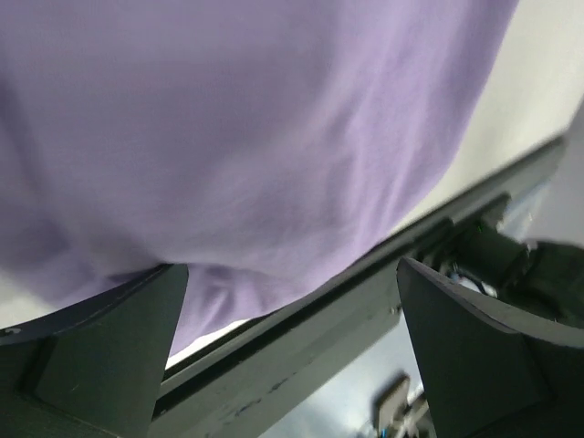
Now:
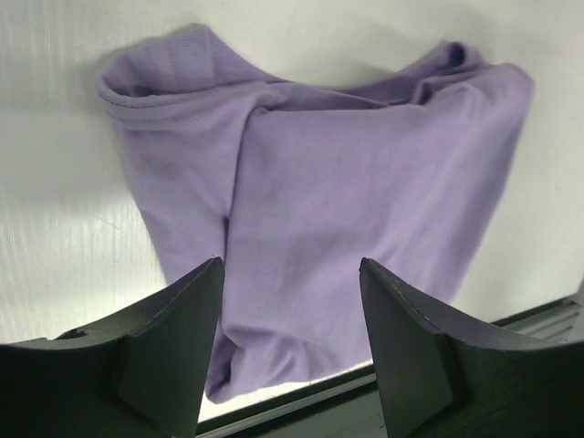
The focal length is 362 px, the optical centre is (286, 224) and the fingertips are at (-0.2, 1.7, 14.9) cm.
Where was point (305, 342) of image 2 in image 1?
[242, 270]
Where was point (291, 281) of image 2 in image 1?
[178, 193]
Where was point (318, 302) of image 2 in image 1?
[238, 214]
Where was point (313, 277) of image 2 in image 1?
[216, 179]
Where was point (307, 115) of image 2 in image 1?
out of view
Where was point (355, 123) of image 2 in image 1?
out of view
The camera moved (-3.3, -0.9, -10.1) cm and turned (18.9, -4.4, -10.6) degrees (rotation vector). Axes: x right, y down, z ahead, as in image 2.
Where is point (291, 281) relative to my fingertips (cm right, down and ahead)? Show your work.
Match in image 1: (178, 193)
Lens distortion: small
Without the rotation = (178, 193) rotated by (-18.9, 4.4, 10.6) degrees = (202, 296)
Disparity in x = 202 - 291 = -89 px
Pixels from centre = 202 - 286 = -84 px
Depth = (focal length * move right - pixels from centre * move ahead) / disparity = (362 * (-3.3) - (-84) * (-10.1)) / (-89) = (-1194.6 - 848.4) / (-89) = -2043 / (-89) = 23.0 cm
Right of the camera = (x - centre x) * depth / focal length = (291 - 286) * 23.0 / 362 = 0.3 cm
Down from the camera = (y - centre y) * depth / focal length = (281 - 224) * 23.0 / 362 = 3.6 cm
From the fingertips = (right, down, depth) - fingertips = (0.3, 3.6, 23.0) - (-0.2, 1.7, 14.9) = (0.5, 1.9, 8.1) cm
Between the fingers? no
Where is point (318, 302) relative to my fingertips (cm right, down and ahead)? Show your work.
Match in image 1: (238, 214)
Lens distortion: small
Without the rotation = (238, 214) rotated by (-18.9, 4.4, 10.6) degrees = (256, 329)
Disparity in x = 256 - 318 = -62 px
Pixels from centre = 256 - 286 = -30 px
Depth = (focal length * move right - pixels from centre * move ahead) / disparity = (362 * (-3.3) - (-30) * (-10.1)) / (-62) = (-1194.6 - 303) / (-62) = -1497.6 / (-62) = 24.2 cm
Right of the camera = (x - centre x) * depth / focal length = (318 - 286) * 24.2 / 362 = 2.1 cm
Down from the camera = (y - centre y) * depth / focal length = (302 - 224) * 24.2 / 362 = 5.2 cm
From the fingertips = (right, down, depth) - fingertips = (2.1, 5.2, 24.2) - (-0.2, 1.7, 14.9) = (2.3, 3.5, 9.3) cm
Between the fingers? no
